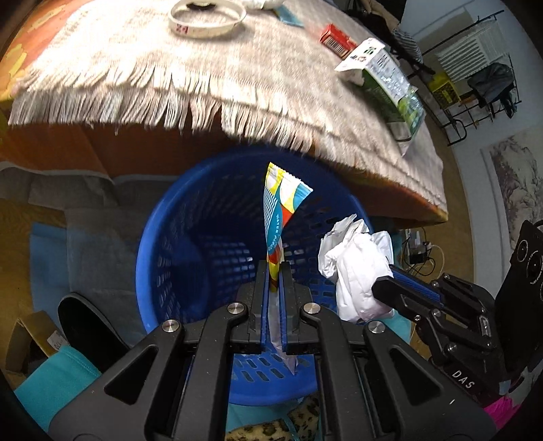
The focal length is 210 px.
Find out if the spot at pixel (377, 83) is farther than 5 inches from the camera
yep
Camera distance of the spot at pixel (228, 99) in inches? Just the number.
4.5
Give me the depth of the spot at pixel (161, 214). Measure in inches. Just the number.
5.2
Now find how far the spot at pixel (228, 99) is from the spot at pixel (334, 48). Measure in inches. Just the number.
7.6
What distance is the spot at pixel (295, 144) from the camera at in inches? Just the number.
5.4
